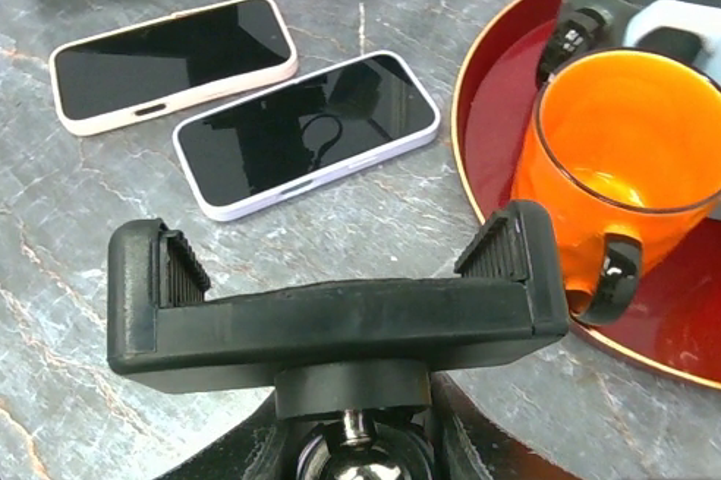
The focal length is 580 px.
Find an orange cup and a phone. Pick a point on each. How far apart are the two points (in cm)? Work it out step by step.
Orange cup: at (633, 151), depth ≈ 29.5 cm
Phone: at (186, 59), depth ≈ 36.2 cm
Offset across the image ≈ 26.5 cm
Depth offset = 36.2 - 29.5 = 6.7 cm
Distance = sqrt(offset across the image^2 + depth offset^2) = sqrt(26.5^2 + 6.7^2) = 27.3 cm
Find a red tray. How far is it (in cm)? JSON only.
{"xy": [682, 330], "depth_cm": 28.8}
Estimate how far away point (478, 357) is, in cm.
10.2
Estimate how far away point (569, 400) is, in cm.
27.9
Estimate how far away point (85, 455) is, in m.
0.269
